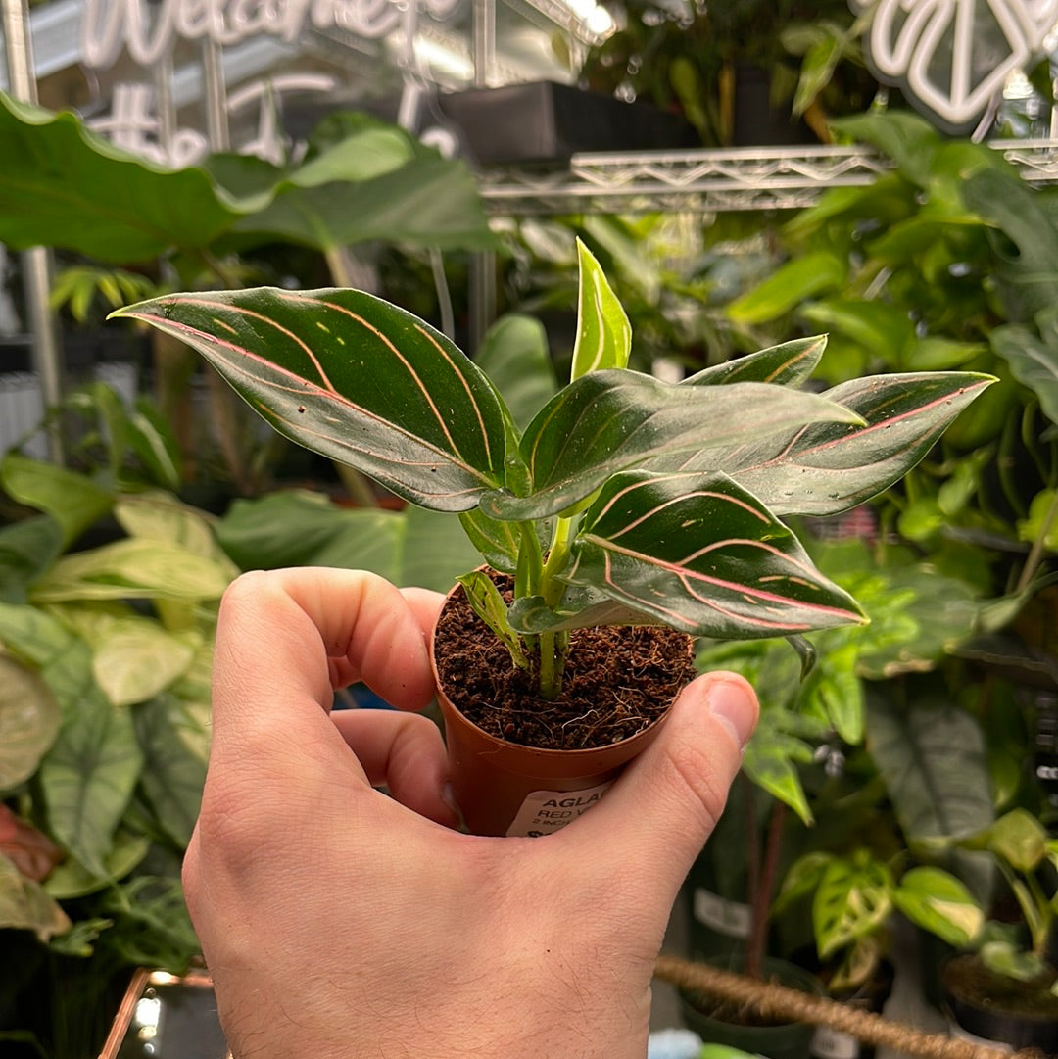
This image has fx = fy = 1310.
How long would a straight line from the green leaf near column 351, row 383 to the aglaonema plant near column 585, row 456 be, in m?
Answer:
I get 0.050 m.
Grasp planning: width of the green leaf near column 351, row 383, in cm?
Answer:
I'd put it at 3.1 cm.
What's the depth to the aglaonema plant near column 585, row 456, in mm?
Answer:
243 mm, roughly.
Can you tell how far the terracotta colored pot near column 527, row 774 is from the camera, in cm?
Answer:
About 29.4 cm from the camera.
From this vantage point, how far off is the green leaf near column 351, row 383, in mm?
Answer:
Depth: 257 mm.
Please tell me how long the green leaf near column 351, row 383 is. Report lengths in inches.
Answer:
I'd put the green leaf near column 351, row 383 at 3.1 in.
